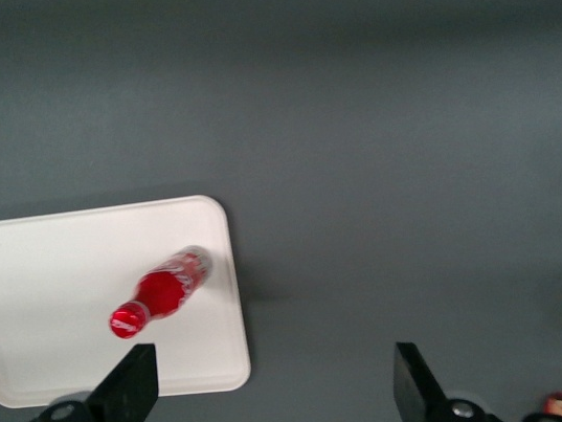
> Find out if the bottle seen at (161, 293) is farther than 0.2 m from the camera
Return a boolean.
true
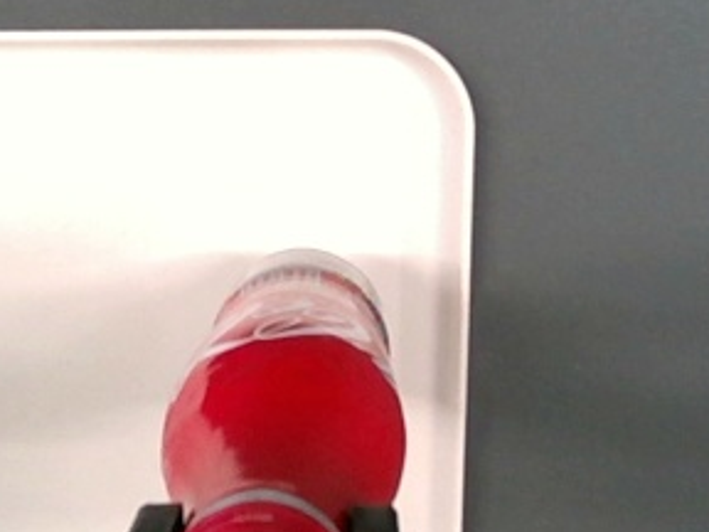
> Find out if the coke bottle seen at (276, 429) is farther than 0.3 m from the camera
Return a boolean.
false
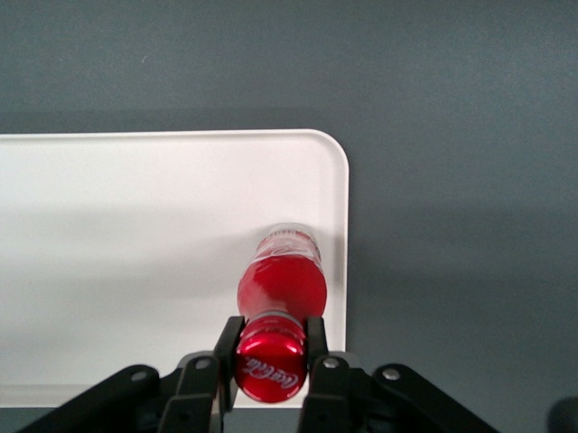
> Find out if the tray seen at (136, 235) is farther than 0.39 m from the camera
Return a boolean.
false
